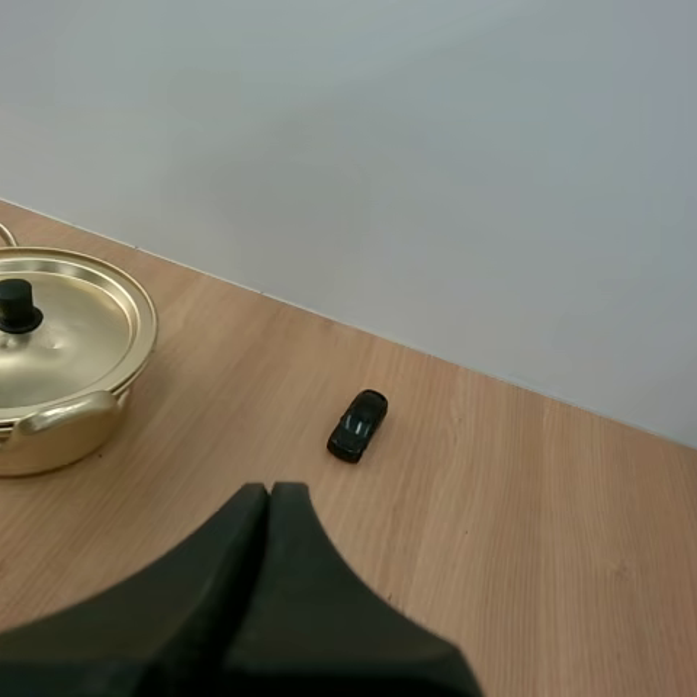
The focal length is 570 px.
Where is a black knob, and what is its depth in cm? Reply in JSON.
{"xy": [19, 318], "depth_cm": 33.9}
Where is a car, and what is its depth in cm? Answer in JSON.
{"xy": [365, 414], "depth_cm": 42.9}
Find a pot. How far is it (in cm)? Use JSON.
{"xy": [9, 349], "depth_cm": 33.1}
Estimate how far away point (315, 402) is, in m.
0.458
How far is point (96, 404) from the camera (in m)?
0.295
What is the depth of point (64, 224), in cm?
57.3
